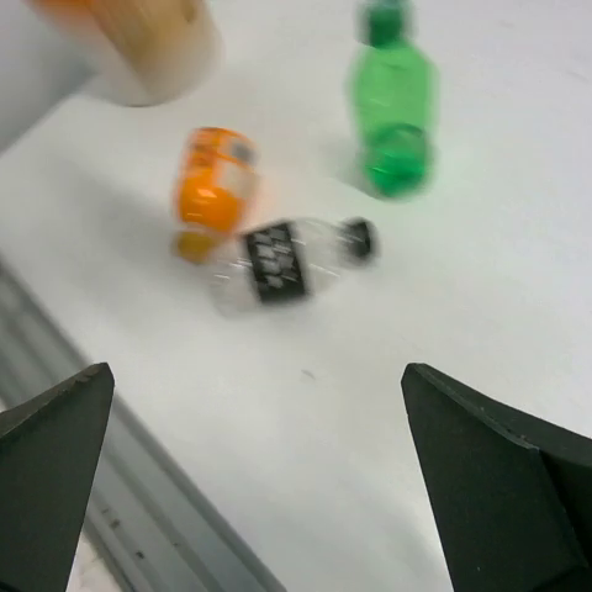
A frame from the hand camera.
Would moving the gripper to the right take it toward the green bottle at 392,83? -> yes
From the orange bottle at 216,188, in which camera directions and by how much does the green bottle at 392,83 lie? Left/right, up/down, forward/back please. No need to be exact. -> right: 13 centimeters, up: 6 centimeters and back: 8 centimeters
